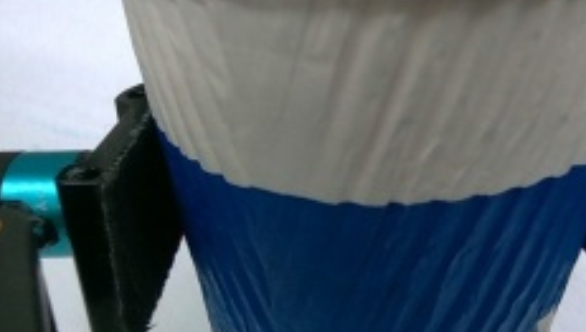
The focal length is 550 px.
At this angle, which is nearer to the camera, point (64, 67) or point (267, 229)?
point (267, 229)

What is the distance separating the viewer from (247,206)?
66 mm

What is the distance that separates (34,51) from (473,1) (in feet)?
0.881

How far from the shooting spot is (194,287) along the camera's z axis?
16.5cm

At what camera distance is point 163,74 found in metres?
0.066

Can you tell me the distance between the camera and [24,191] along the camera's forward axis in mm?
81

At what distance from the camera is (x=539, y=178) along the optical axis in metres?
0.061

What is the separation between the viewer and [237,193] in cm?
6.6

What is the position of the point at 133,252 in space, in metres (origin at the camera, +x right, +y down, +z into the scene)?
(-0.023, 0.012, 0.082)

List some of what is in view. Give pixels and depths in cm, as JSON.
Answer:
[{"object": "cup", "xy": [399, 69], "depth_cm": 5.0}]

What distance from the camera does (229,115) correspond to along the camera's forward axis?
2.35 inches

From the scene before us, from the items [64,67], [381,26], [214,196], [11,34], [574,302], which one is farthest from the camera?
[11,34]

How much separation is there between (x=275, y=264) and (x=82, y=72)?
0.702ft

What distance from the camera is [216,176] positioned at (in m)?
0.067

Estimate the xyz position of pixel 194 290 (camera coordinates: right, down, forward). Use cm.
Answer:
(-2.8, 3.6, 16.4)

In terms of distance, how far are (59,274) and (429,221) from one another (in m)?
0.146

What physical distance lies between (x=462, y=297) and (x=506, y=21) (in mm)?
36
